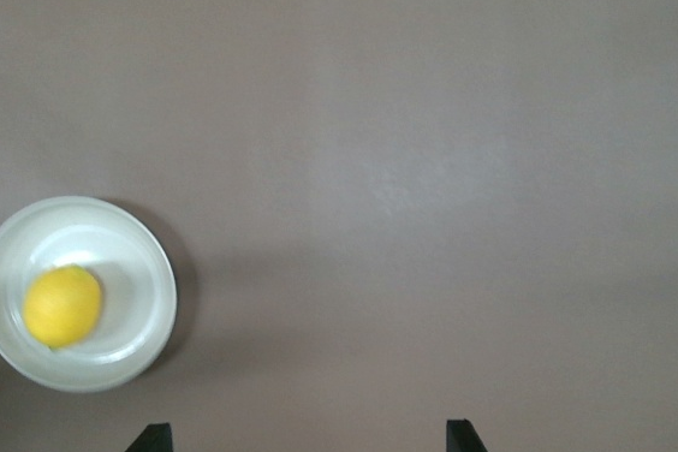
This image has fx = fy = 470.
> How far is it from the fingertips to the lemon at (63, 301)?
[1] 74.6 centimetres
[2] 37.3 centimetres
2
